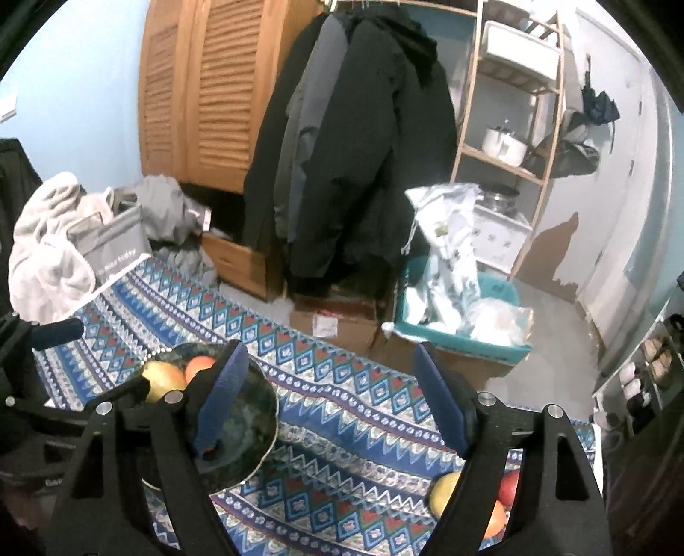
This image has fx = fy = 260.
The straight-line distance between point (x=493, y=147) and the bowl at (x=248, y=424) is 89.1 cm.
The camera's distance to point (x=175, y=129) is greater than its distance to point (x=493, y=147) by 12.7 cm.
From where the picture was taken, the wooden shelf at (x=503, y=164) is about 58.8 cm away.
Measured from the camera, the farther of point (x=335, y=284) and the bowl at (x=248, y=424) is point (x=335, y=284).
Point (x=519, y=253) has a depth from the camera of 64.8 cm.
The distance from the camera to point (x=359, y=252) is 70.1 cm.
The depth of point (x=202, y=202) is 98.2 cm.
